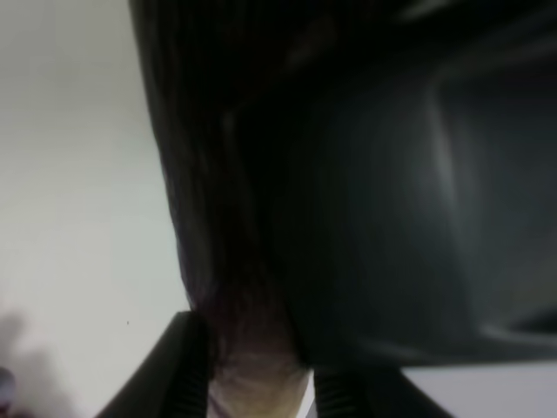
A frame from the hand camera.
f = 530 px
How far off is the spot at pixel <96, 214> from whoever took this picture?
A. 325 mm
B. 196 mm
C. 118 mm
A

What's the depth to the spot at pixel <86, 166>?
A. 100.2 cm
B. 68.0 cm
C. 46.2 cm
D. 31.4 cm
D

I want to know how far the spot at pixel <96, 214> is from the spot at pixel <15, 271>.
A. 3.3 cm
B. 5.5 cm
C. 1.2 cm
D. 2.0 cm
B

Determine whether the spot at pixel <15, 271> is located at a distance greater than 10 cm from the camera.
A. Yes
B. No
A

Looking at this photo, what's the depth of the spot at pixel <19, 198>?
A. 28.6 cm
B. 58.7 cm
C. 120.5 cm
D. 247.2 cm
A

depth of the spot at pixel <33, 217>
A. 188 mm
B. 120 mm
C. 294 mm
C

